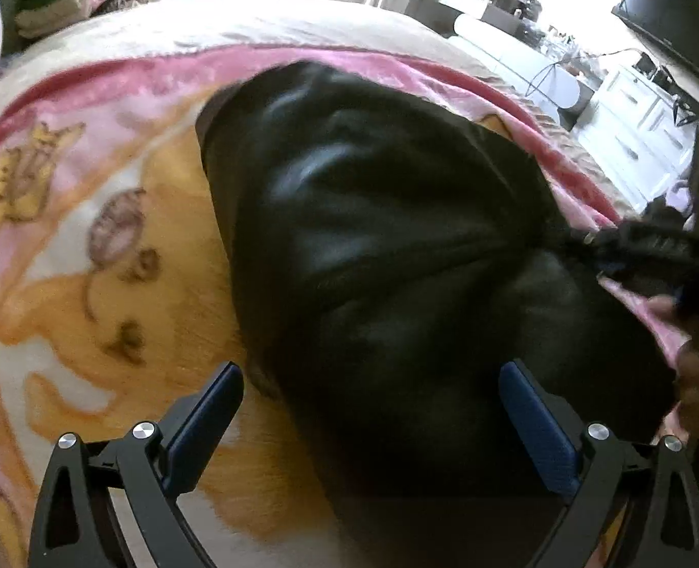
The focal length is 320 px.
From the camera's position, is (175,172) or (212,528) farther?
(175,172)

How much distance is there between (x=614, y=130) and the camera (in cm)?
84.1

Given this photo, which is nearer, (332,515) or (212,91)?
(332,515)

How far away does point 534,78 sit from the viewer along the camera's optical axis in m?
1.107

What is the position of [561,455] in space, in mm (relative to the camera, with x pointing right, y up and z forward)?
(52, -43, 57)

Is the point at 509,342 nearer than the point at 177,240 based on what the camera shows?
Yes

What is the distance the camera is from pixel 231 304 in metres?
0.174

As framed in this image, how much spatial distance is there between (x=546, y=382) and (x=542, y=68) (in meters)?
1.669

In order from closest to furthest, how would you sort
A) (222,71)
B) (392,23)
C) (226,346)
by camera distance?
1. (226,346)
2. (222,71)
3. (392,23)

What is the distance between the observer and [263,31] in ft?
1.677

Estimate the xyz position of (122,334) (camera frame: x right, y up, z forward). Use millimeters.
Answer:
(-132, -29, 147)

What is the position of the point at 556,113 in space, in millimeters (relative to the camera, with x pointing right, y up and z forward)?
(932, 782, 1057)

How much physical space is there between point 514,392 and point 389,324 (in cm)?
4.8

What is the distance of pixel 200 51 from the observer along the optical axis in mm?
385

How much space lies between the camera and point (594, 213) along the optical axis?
31.9 centimetres

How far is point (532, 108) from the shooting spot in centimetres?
56.8

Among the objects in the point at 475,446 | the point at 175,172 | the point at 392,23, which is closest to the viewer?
the point at 475,446

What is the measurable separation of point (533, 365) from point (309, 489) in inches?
4.55

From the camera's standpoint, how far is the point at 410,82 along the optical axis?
0.420m

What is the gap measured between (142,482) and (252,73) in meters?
0.451

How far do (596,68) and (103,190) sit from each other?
69.64 inches

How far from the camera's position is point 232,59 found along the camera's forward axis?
1.201 feet

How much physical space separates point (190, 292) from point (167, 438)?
0.120 meters
